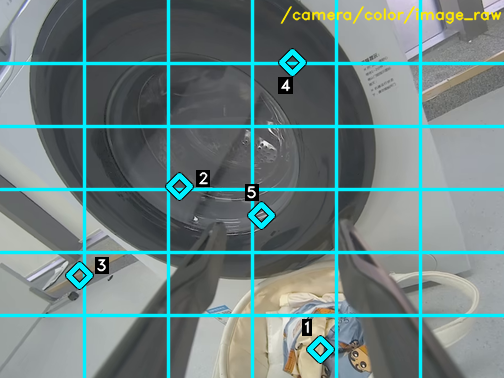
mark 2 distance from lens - 50.6 cm
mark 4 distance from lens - 28.9 cm
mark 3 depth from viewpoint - 172.1 cm
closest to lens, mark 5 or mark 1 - mark 1
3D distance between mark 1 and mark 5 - 22.9 cm
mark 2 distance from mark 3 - 160.5 cm
